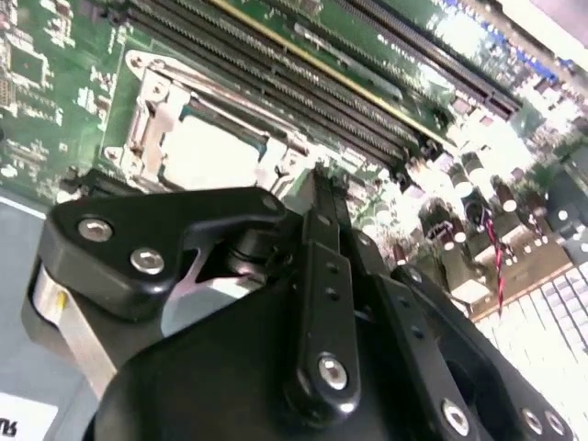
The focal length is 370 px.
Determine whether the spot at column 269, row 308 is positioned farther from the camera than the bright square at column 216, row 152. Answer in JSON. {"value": false}
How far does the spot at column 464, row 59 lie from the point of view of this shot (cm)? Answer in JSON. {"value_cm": 14}
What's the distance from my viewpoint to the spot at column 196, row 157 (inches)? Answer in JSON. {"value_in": 7}
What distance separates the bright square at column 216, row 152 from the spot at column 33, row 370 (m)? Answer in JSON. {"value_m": 0.27}
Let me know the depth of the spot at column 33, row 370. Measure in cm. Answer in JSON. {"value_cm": 30}
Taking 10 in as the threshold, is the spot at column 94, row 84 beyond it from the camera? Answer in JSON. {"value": false}
